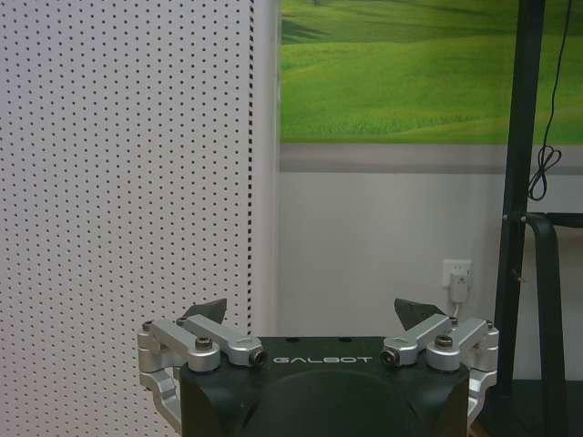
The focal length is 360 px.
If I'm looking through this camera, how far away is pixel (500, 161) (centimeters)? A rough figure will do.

I'd estimate 103 cm.

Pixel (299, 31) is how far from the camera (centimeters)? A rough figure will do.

I'd estimate 102 cm.

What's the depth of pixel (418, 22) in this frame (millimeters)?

1005 mm, roughly.

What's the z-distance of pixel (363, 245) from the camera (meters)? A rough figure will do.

Roughly 1.08 m.

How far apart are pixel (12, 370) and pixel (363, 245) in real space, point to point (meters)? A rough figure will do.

Estimated: 0.86 m.

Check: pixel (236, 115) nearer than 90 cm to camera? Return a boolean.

True

